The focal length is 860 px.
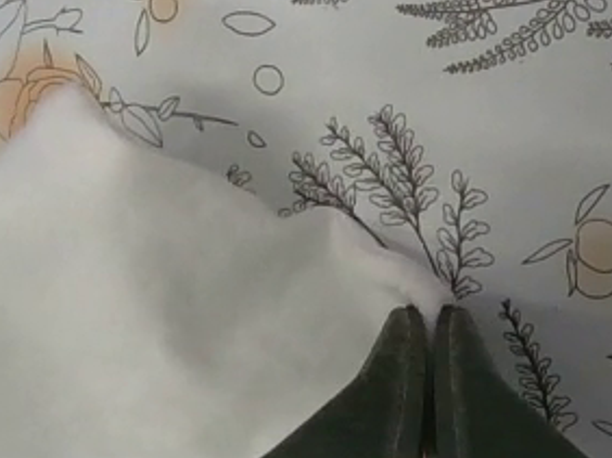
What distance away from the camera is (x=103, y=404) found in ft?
0.56

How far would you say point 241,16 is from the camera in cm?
16.4

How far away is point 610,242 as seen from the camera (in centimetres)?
13.4

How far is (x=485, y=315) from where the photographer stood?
0.484 ft

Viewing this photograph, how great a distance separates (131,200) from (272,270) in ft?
0.10

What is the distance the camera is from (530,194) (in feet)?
0.46

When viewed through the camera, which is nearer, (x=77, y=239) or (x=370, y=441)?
(x=370, y=441)

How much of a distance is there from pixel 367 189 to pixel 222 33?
42mm

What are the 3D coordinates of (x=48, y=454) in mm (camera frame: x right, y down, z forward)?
(-50, 45, 179)

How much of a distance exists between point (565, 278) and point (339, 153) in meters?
0.05

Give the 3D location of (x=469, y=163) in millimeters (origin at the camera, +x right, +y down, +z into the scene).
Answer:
(28, -11, 145)

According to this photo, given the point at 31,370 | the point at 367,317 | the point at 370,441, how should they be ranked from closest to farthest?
the point at 370,441 < the point at 367,317 < the point at 31,370

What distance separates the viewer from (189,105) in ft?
0.57

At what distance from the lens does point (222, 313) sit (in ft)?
0.53

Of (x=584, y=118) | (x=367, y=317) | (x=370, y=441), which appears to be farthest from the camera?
(x=367, y=317)

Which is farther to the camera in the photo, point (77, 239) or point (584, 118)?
point (77, 239)

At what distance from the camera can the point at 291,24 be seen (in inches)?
6.25

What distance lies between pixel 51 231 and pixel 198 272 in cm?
3.0

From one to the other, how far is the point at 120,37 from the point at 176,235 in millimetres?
45

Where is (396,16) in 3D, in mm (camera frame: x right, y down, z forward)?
(16, -37, 148)

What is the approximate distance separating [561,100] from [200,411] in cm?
8.7

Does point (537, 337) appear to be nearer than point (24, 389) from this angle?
Yes

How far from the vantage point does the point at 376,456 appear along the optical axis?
0.271ft
